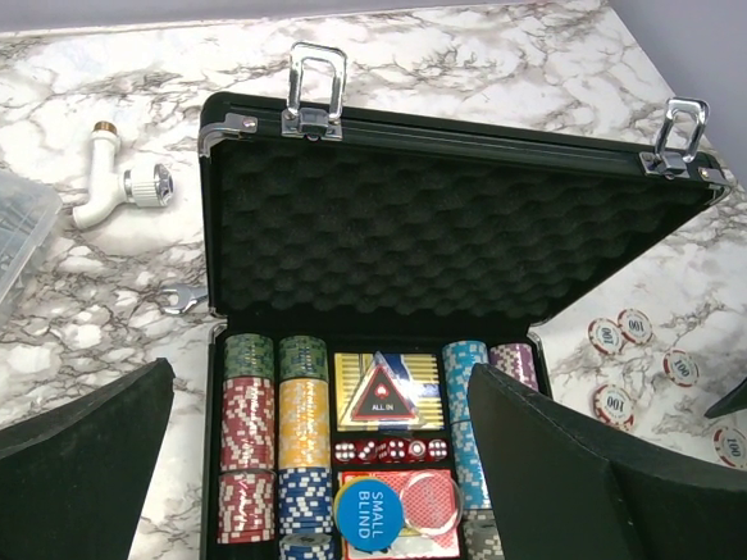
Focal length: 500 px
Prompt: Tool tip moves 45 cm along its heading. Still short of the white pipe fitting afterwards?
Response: no

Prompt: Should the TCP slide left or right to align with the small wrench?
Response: left

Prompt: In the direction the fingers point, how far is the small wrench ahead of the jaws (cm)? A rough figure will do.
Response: 22

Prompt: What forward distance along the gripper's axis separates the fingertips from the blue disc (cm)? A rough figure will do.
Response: 4

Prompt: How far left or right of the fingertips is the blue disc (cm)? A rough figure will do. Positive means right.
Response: 3

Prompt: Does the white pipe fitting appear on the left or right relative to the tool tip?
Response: left

